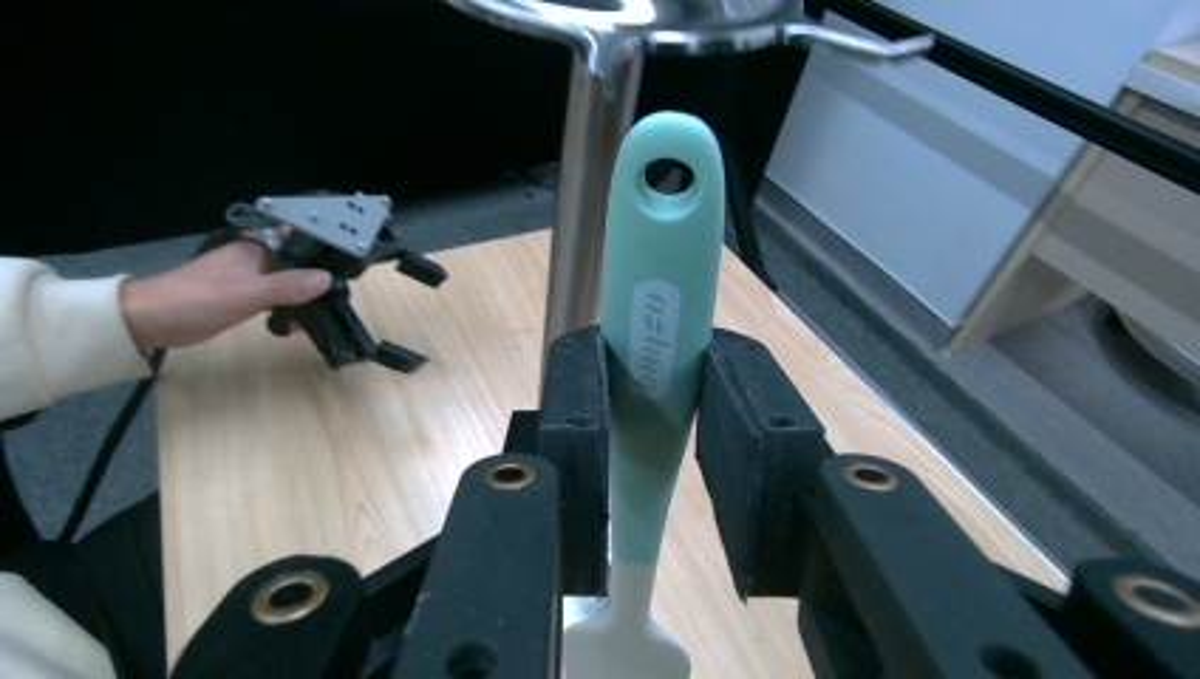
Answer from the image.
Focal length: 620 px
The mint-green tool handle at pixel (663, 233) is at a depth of 89 mm.
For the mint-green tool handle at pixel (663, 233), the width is 16 mm.
